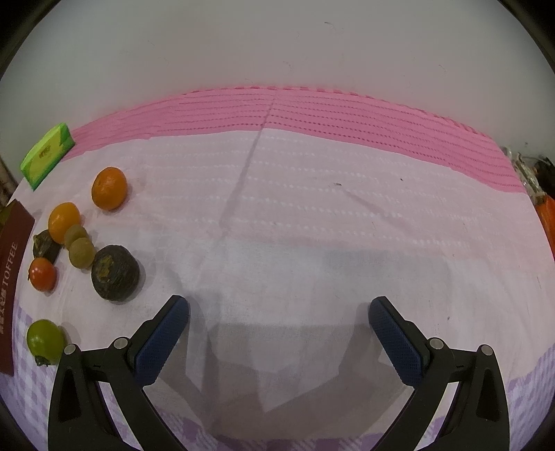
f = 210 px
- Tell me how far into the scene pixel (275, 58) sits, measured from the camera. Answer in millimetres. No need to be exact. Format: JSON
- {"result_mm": 240}
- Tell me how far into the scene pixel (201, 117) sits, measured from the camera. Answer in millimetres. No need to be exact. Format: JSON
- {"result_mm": 230}
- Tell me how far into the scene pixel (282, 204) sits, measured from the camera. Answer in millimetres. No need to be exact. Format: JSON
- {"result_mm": 149}
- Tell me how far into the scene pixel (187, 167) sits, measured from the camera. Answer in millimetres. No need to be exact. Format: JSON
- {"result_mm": 174}
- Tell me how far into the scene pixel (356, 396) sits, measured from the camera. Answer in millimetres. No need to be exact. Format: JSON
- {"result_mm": 84}
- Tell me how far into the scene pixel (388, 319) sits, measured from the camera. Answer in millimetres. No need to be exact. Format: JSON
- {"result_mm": 82}
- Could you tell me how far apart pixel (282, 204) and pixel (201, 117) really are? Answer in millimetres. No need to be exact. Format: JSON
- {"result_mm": 182}
